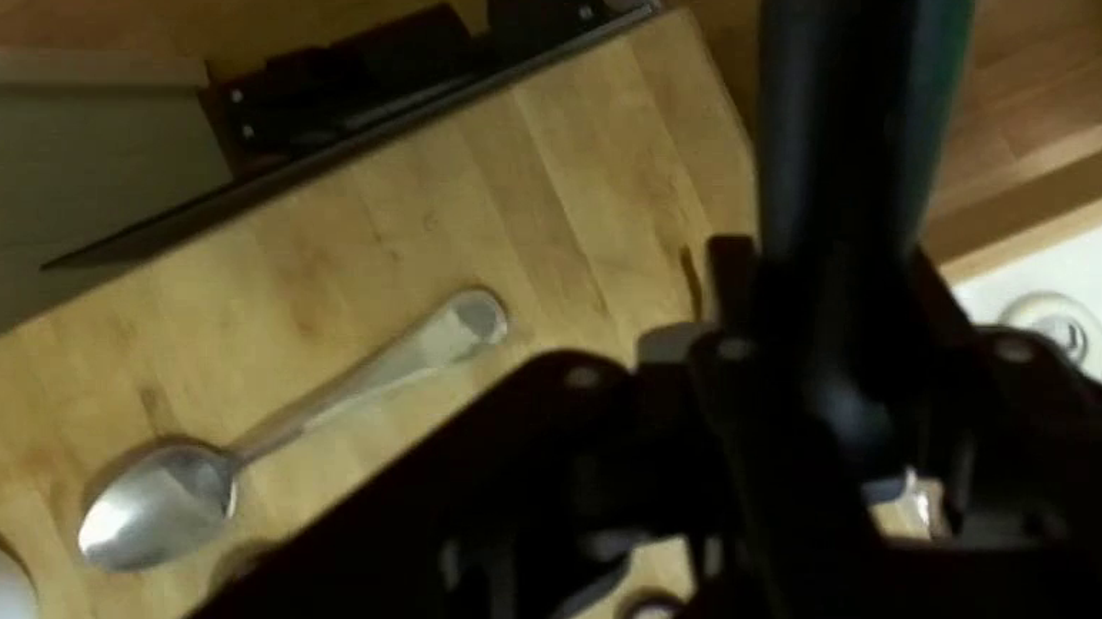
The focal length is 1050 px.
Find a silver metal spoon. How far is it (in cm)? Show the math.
Pixel: (162, 508)
Endpoints: (86, 558), (478, 288)
Size in the image = √((478 - 86)² + (558 - 288)²) = 476 px
Physical size ≈ 18.5 cm
Distance = focal length · physical size / size in the image = 1050 · 18.5 / 476 = 40.8 cm
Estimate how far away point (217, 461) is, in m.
0.406
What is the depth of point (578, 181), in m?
0.376
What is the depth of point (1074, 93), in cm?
119.7
